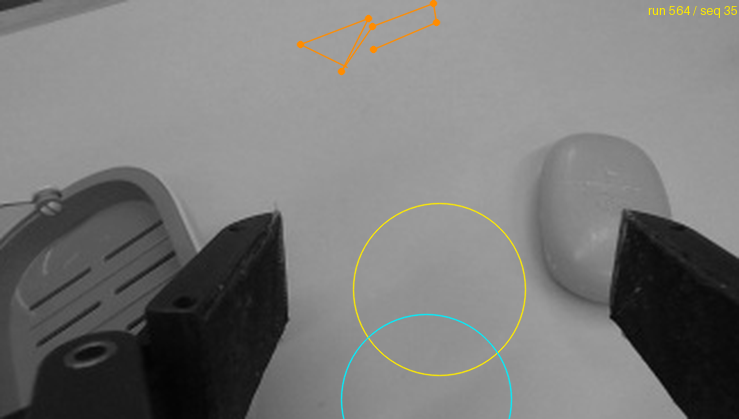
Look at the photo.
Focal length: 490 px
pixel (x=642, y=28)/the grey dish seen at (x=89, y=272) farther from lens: pixel (x=642, y=28)
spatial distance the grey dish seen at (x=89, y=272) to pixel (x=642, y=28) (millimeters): 358
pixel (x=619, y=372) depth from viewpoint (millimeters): 187
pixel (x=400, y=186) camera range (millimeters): 250
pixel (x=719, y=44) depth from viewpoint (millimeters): 317
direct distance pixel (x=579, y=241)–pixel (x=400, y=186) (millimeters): 91
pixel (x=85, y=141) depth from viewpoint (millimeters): 278
